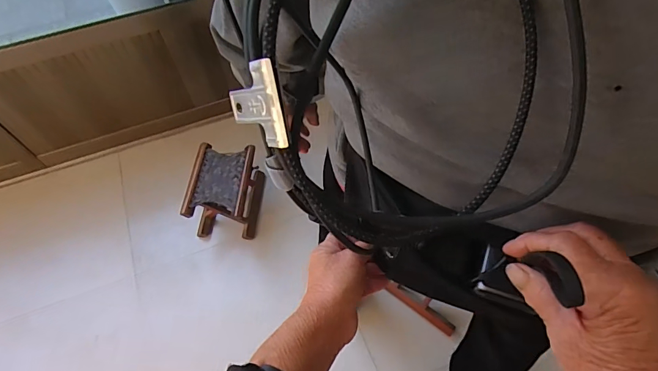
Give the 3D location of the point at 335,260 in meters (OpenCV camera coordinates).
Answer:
(0.006, 0.069, 0.371)

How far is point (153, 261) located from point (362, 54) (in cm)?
133.7

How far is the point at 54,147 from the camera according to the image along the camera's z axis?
5.351ft

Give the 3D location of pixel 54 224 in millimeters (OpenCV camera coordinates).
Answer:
(-1031, 148, 1511)

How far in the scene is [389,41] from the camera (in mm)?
244

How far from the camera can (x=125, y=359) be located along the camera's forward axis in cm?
129.8

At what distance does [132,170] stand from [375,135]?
150.3cm

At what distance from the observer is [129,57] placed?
1412 millimetres

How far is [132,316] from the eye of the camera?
1.349 meters

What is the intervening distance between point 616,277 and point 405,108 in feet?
0.529

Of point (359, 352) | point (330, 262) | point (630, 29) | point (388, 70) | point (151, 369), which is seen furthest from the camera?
point (151, 369)

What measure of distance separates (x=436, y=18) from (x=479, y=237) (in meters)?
0.203

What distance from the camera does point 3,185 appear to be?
1576 millimetres

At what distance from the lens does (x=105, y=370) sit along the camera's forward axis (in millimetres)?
1270

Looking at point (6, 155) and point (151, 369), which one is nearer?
point (151, 369)

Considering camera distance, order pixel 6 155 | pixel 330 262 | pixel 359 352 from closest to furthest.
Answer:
pixel 330 262 → pixel 359 352 → pixel 6 155

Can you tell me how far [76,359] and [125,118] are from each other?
2.958ft

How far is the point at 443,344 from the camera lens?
1146mm

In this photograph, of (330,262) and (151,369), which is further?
(151,369)

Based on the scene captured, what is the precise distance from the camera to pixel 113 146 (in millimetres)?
1695

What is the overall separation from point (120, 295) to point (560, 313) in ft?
4.688

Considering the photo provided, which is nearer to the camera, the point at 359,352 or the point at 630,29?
the point at 630,29

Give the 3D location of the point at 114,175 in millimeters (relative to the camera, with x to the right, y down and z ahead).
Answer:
(-851, -40, 1594)
